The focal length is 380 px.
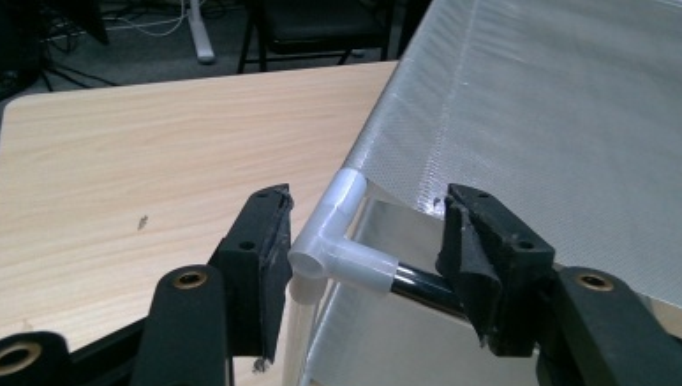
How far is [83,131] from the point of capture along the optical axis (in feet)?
1.273

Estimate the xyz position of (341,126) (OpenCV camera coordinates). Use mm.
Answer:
(0, -81, 465)

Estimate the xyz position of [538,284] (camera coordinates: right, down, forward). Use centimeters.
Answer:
(3.8, 1.7, 7.3)

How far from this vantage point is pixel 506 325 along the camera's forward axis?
7.4cm

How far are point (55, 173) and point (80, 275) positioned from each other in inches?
4.79

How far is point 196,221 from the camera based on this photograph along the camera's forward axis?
0.333m

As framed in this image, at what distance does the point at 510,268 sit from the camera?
7.3cm

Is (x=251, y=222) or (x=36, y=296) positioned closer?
(x=251, y=222)

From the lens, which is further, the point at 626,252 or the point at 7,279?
the point at 7,279

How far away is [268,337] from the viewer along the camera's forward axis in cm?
7.7

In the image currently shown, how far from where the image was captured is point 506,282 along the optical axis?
7.3 cm

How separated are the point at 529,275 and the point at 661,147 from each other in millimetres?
250

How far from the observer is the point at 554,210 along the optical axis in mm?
195

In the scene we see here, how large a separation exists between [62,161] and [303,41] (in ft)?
2.998

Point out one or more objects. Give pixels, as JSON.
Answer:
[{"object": "white corner connector", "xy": [339, 242]}]

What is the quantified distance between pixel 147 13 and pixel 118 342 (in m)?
2.374

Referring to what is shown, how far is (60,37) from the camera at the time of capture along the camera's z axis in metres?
1.680
